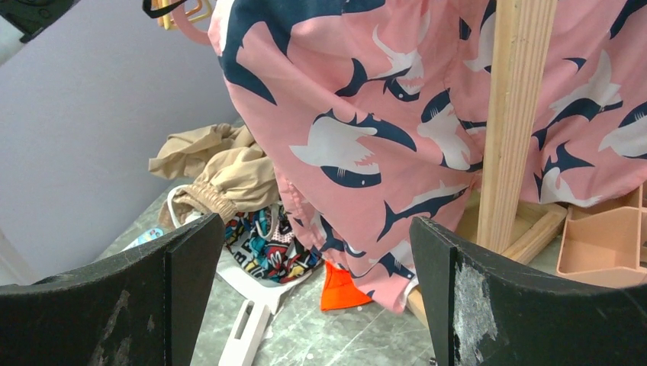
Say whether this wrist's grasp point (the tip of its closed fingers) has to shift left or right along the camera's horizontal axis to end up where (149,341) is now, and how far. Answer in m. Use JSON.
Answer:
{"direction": "left", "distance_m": 0.043}

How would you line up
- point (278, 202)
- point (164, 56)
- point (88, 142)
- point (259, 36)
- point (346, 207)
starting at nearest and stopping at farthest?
point (259, 36) < point (346, 207) < point (278, 202) < point (88, 142) < point (164, 56)

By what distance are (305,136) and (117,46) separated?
0.707 metres

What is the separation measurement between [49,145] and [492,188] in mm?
809

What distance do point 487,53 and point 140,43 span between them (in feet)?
2.537

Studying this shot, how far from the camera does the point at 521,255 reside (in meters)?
0.411

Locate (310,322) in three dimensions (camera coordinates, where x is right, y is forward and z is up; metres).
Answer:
(-0.028, 0.488, -0.209)

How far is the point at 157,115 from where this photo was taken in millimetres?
834

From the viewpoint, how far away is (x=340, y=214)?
12.49 inches

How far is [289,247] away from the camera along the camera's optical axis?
1.789ft

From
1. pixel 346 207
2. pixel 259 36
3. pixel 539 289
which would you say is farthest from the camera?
pixel 346 207

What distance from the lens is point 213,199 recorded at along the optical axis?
1.893 ft

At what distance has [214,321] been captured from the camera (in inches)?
21.28

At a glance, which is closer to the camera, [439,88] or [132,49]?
[439,88]

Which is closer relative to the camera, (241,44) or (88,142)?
(241,44)

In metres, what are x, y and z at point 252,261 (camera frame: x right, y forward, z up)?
(-0.136, 0.580, -0.141)

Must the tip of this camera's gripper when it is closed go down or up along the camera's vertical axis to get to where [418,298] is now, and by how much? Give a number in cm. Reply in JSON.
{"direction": "down", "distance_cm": 12.8}

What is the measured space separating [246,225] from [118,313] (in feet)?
1.751

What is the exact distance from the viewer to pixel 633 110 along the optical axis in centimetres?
41.0

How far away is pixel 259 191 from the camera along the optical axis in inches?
22.40

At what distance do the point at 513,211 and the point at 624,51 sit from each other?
21.7 centimetres

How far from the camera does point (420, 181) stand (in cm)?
36.7

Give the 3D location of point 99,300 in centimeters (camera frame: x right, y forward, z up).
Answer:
(-4.9, 7.0, -2.5)

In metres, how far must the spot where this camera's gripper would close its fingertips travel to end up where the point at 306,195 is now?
0.145

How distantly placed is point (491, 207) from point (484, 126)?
8.5 cm

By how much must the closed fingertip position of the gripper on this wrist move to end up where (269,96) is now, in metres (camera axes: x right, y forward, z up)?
(-0.037, 0.087, 0.079)

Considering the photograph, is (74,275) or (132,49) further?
(132,49)
